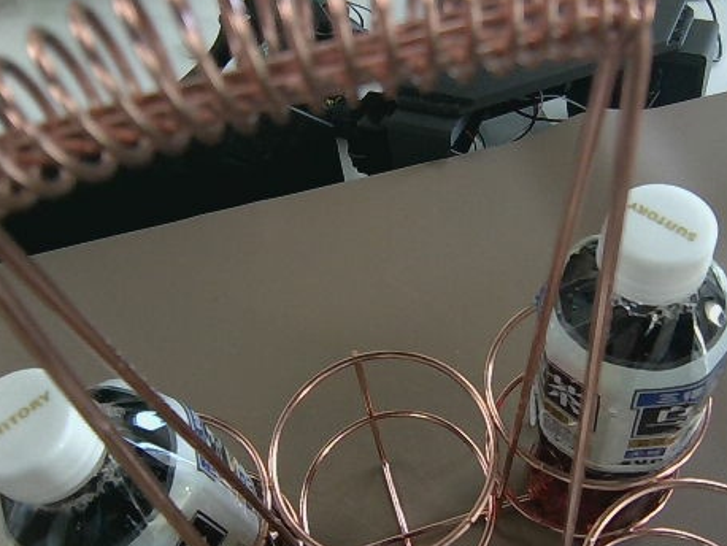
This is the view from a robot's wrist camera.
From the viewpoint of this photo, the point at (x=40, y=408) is 0.184 metres away.
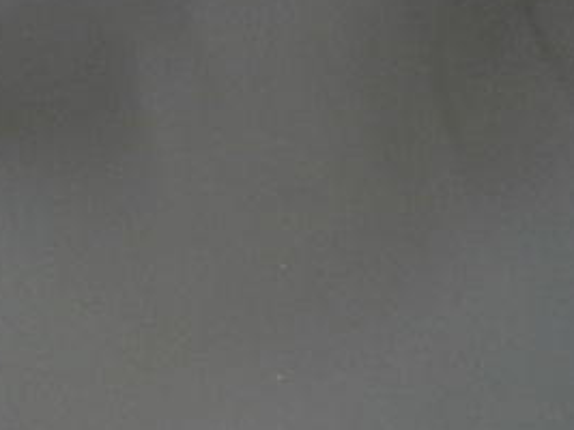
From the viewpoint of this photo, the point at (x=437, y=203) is 0.430 metres away.
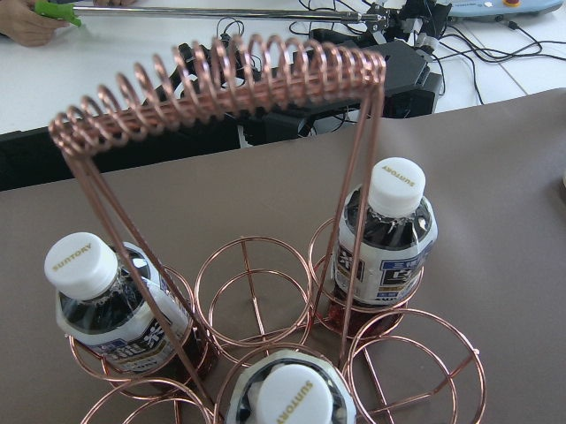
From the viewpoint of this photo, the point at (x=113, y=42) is 0.867 metres away.
